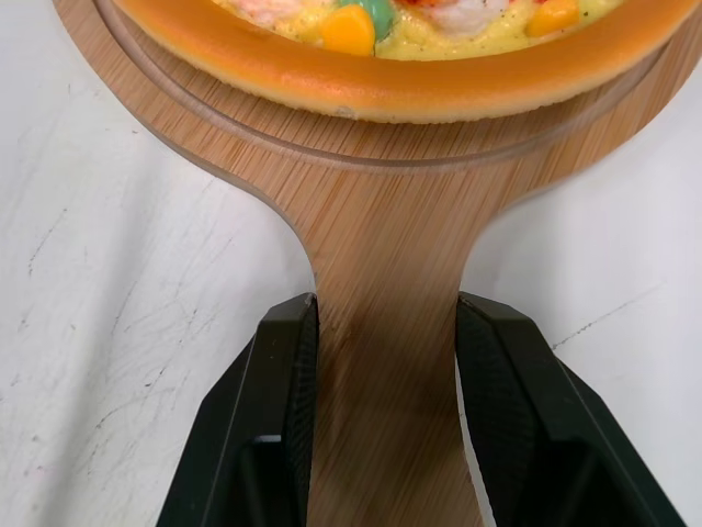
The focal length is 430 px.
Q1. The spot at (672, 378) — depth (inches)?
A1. 4.2

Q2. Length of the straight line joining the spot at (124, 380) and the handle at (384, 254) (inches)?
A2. 2.6

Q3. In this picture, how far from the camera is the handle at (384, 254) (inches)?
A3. 3.8

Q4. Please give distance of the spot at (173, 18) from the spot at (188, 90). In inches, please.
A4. 0.6

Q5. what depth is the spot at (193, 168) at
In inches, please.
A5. 4.5

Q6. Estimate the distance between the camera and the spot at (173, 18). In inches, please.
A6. 3.6

